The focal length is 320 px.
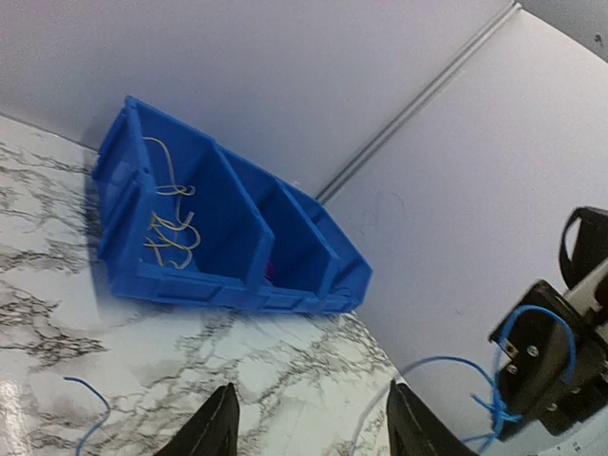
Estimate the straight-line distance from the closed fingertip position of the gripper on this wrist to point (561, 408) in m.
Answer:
0.188

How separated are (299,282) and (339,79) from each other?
410 mm

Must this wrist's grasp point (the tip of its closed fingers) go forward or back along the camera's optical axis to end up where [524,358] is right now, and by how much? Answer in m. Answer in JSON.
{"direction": "forward", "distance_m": 0.073}

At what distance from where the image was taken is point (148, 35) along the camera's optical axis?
346 mm

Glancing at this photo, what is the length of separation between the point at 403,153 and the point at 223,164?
0.523 m

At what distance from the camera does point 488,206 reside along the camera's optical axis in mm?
641

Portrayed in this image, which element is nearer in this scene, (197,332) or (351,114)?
(197,332)

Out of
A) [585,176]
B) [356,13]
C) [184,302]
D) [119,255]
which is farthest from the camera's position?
[585,176]

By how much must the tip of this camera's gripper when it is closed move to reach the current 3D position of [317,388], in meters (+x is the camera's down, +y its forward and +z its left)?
(0.151, 0.299, -0.009)

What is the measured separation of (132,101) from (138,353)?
0.288 meters

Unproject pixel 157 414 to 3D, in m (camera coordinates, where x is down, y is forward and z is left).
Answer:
(0.144, 0.208, 0.122)

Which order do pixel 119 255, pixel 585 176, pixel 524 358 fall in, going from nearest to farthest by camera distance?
pixel 524 358 → pixel 119 255 → pixel 585 176

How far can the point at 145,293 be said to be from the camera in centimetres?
25.6

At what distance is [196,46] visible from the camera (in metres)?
0.398

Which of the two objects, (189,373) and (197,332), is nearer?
(189,373)

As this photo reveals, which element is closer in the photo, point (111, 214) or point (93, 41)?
point (111, 214)

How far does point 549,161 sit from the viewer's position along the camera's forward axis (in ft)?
1.893

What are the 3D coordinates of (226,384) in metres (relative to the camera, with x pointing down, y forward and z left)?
(0.150, 0.290, 0.083)

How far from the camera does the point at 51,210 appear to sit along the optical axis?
0.261 meters

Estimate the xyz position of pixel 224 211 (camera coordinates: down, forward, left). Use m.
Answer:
(-0.028, 0.384, 0.105)

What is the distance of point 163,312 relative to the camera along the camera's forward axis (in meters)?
0.300

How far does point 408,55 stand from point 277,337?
65.4 centimetres

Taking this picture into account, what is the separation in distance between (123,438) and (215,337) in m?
0.165

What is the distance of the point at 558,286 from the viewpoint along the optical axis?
0.525m

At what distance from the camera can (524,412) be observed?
0.392 feet

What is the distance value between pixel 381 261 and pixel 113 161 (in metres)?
0.606

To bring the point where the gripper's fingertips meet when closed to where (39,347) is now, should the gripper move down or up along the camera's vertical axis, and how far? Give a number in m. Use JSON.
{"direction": "down", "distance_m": 0.030}
